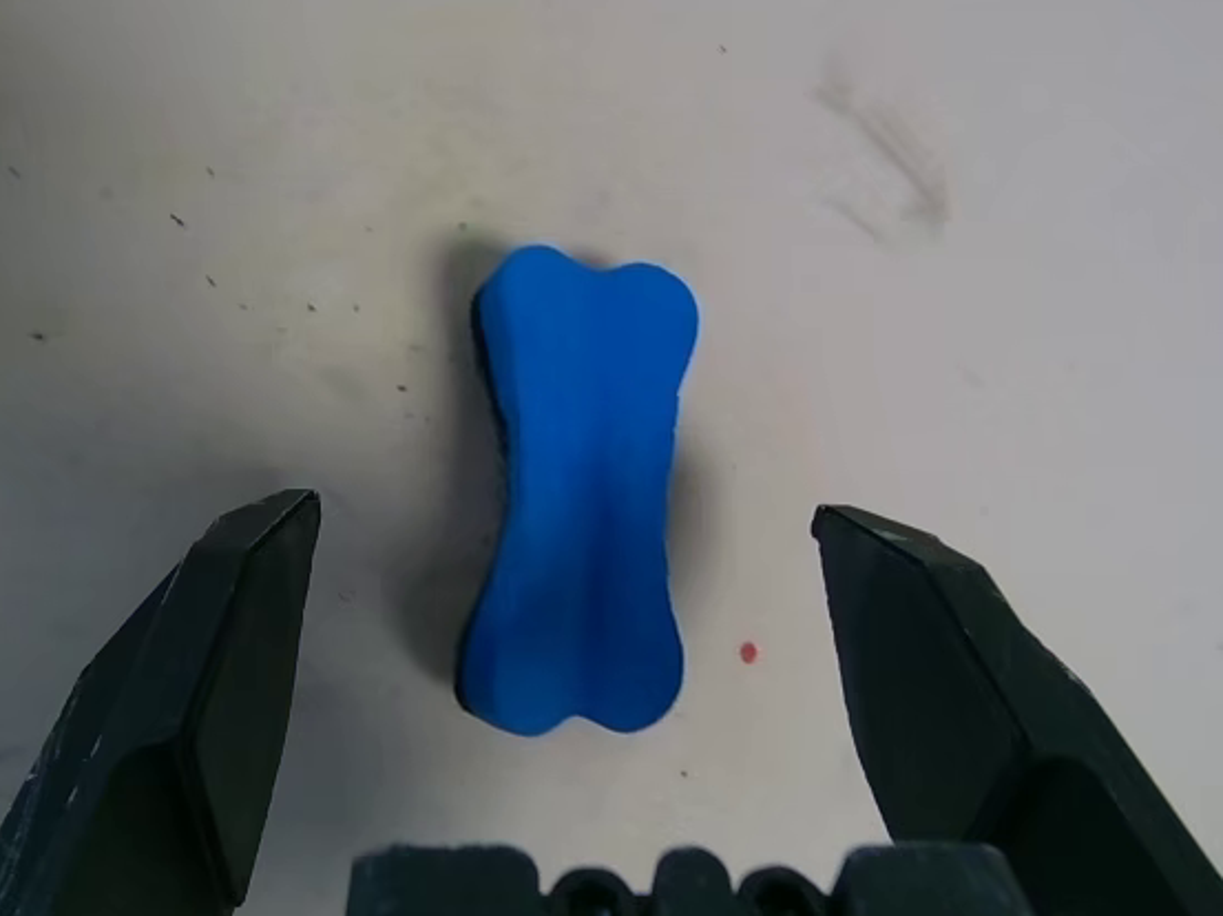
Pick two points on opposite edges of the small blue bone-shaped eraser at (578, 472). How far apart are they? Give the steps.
Actual size ≈ 6.5 cm
Opposite edges: (568, 717), (588, 264)
Size in the image = √((588 - 568)² + (717 - 264)²) = 453 px
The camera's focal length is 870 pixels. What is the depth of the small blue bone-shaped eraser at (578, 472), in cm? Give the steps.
Depth = focal length · actual size / size in the image = 870 · 6.5 / 453 = 12.5 cm
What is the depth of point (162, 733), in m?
0.07
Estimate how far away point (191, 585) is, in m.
0.09
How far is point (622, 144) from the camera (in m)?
0.14
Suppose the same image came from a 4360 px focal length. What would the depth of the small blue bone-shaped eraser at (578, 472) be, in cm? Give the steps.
Depth = focal length · actual size / size in the image = 4360 · 6.5 / 453 = 62.6 cm
